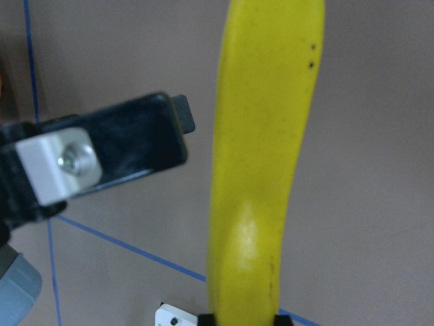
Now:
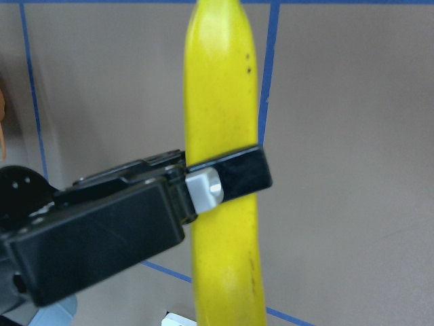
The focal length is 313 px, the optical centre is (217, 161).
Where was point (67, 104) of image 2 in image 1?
[67, 86]
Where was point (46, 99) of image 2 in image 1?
[45, 80]
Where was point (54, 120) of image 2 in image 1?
[53, 103]
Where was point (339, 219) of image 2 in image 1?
[344, 216]
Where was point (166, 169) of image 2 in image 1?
moved
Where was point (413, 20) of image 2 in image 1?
out of view
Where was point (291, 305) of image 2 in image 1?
[290, 301]
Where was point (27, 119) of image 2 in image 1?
[25, 101]
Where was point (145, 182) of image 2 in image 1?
moved
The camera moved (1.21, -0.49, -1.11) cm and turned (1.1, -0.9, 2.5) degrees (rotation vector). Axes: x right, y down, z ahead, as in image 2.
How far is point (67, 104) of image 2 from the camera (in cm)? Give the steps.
Same point in image 1: (67, 86)
Lens distortion: small
Without the rotation = (67, 86) rotated by (-1.1, 0.9, -2.5) degrees = (71, 99)
Parallax in y = 99 − 104 = -5 px, too small to triangulate
Depth ≈ 51.3 cm
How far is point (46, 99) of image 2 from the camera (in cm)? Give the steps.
Same point in image 1: (45, 80)
Lens distortion: small
Without the rotation = (45, 80) rotated by (-1.1, 0.9, -2.5) degrees = (49, 94)
Parallax in y = 94 − 99 = -5 px, too small to triangulate
Depth ≈ 53.3 cm
